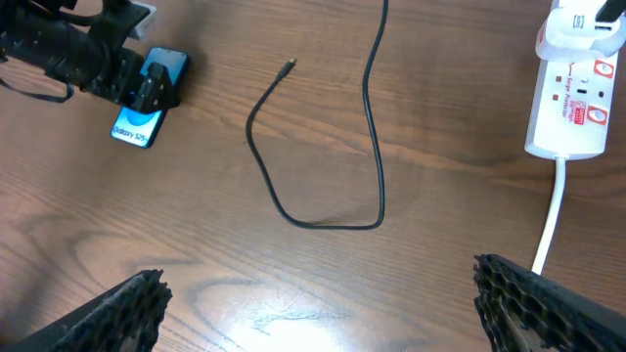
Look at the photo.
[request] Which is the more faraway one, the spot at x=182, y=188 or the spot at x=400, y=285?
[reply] The spot at x=182, y=188.
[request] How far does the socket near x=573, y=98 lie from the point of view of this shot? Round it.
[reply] About 0.33 m.
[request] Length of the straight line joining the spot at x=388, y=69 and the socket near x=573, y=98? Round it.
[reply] About 0.20 m.
